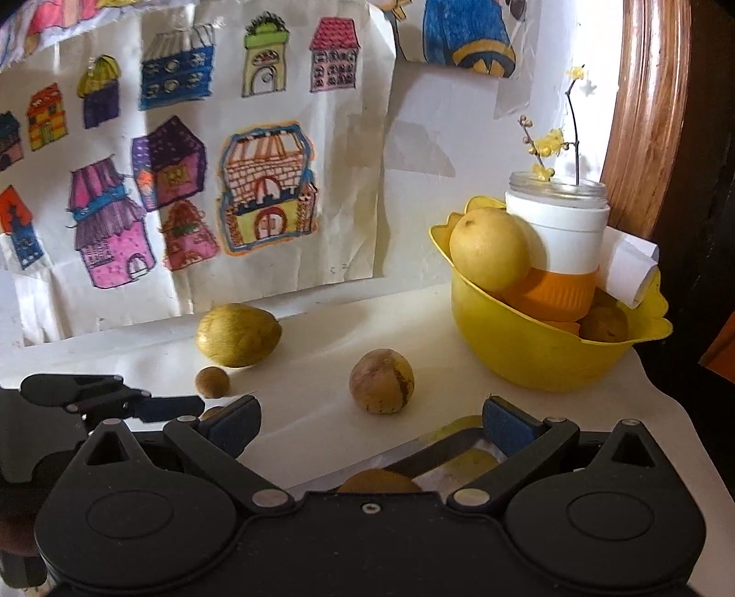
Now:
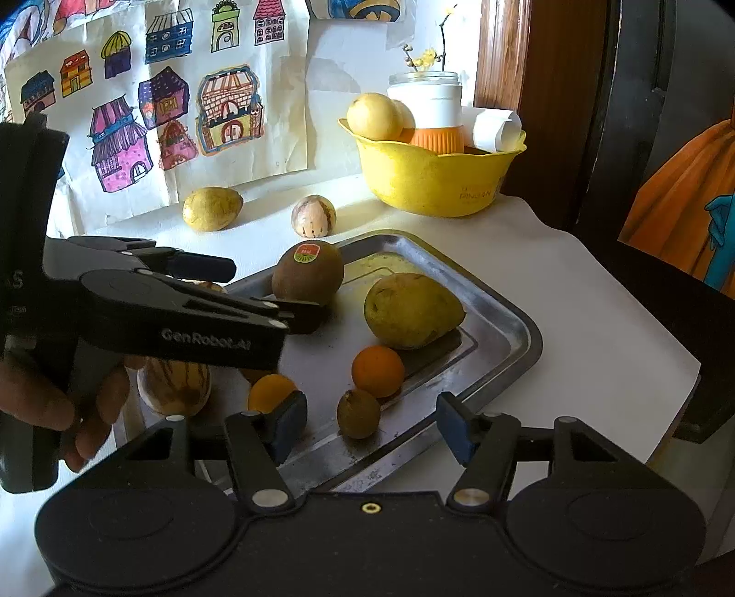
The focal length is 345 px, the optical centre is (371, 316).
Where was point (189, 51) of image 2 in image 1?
[207, 92]
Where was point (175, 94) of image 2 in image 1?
[186, 160]
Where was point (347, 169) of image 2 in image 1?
[424, 279]
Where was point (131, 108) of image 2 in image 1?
[122, 177]
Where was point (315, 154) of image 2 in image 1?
[385, 258]
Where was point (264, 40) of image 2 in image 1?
[325, 85]
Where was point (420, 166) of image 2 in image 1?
[549, 344]
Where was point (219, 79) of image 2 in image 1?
[253, 142]
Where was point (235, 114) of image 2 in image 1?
[276, 197]
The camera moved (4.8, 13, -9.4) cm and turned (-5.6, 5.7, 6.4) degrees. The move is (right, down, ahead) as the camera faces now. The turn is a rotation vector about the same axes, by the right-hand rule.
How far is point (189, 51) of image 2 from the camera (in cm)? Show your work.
Same point in image 1: (207, 92)
Lens distortion: too large to triangulate
Estimated depth ~ 25.2 cm
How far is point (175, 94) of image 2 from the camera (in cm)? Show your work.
Same point in image 1: (186, 160)
Lens distortion: too large to triangulate
Estimated depth ~ 27.8 cm
